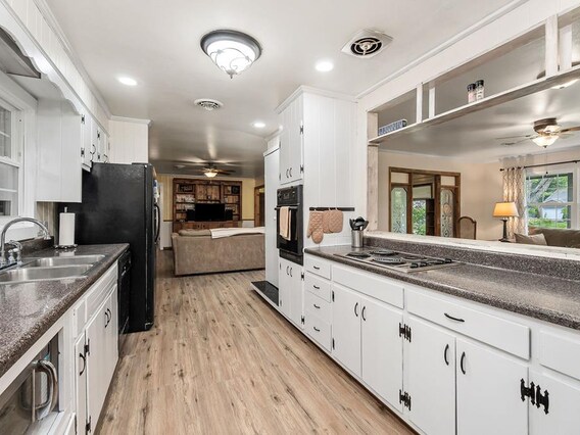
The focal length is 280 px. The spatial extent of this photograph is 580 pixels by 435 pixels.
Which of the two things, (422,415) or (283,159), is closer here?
(422,415)

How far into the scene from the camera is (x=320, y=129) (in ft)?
9.25

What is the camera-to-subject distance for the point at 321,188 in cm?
284

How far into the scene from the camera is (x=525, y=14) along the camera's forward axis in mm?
1598

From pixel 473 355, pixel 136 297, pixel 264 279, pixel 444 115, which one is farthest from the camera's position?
pixel 264 279

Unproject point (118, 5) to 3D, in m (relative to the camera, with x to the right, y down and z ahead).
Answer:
(-1.04, -1.29, 1.71)

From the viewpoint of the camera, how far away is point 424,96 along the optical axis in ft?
8.80

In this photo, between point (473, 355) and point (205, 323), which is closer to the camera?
point (473, 355)

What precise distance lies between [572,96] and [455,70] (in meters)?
1.50

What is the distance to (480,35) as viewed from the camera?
183cm

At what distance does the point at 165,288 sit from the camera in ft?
14.8

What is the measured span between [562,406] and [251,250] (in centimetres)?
497

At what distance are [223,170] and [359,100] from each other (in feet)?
18.9

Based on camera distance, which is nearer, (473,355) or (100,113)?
(473,355)

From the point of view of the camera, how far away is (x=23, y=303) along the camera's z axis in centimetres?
106

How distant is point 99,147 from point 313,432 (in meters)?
3.38

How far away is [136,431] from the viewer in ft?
5.27

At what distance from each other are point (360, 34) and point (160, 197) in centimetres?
784

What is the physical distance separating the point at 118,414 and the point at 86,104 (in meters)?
2.55

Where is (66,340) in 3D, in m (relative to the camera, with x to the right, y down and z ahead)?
(-0.91, 0.50, 1.15)

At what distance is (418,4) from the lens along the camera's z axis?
1.67 meters

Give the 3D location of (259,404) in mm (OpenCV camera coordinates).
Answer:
(-194, 1221, 1827)

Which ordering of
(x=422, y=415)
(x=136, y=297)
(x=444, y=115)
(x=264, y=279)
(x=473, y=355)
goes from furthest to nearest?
(x=264, y=279) → (x=136, y=297) → (x=444, y=115) → (x=422, y=415) → (x=473, y=355)
